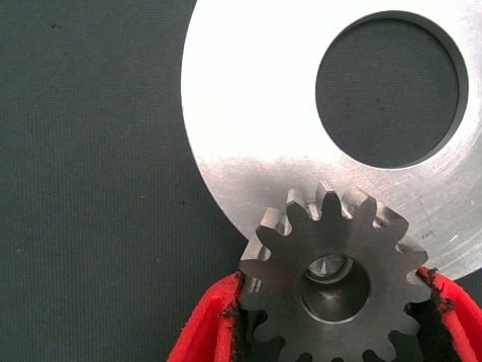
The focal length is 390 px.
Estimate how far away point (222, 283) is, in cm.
8.5
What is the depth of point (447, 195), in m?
0.13
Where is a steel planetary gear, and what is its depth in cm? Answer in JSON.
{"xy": [309, 291], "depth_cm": 8.8}
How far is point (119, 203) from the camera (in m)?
0.14
